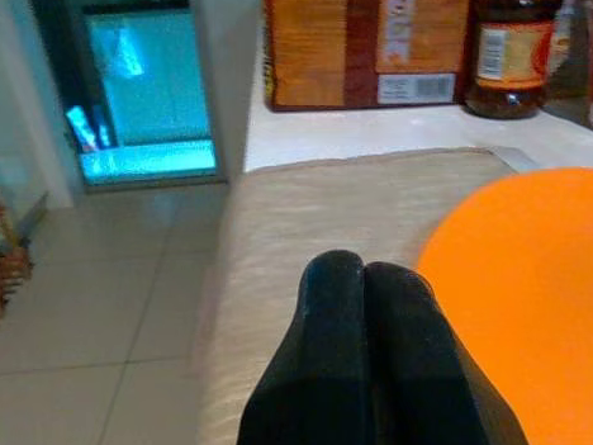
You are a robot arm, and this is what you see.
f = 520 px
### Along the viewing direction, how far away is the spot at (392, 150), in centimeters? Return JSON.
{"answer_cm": 36.0}

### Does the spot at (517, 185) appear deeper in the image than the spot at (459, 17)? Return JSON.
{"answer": false}

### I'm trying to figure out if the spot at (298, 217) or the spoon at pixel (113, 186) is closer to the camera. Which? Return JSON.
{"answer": null}

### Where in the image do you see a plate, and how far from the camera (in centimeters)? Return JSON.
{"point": [582, 323], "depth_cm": 17.3}

